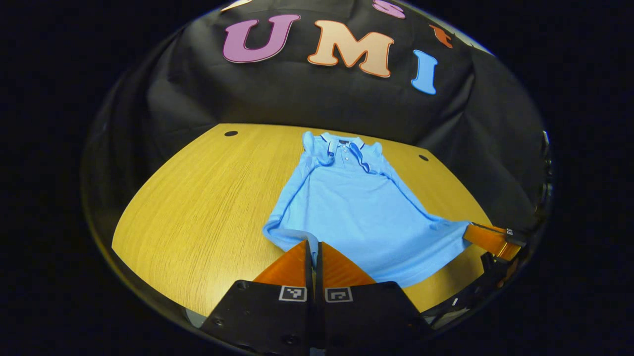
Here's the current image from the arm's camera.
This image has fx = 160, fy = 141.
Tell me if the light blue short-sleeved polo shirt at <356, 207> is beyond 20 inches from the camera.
No

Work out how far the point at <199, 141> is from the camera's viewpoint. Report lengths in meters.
About 0.453 meters

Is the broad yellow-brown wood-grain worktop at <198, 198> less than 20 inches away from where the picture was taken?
Yes

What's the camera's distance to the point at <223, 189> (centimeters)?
About 29.5 centimeters

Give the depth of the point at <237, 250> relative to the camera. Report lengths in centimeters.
About 19.8 centimeters

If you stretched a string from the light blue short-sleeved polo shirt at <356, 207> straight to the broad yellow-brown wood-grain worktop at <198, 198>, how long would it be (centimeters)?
About 33.0 centimeters

